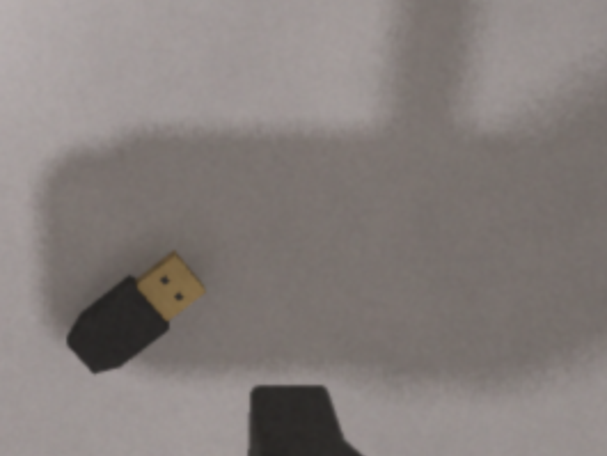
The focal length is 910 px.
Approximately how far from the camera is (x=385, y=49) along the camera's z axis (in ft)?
0.693

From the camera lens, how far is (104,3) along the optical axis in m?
0.196

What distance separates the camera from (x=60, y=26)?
0.195 meters

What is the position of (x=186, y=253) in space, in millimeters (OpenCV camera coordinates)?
(-28, 6, 217)

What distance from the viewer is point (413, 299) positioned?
0.760ft

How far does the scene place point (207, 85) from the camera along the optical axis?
206mm

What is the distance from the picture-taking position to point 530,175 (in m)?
0.228

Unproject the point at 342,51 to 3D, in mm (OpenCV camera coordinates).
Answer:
(9, -41, 210)

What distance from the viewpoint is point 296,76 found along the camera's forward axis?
20.9 centimetres

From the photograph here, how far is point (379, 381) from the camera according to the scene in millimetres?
237

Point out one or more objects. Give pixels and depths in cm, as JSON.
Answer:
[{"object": "USB stick", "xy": [133, 315], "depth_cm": 21.1}]
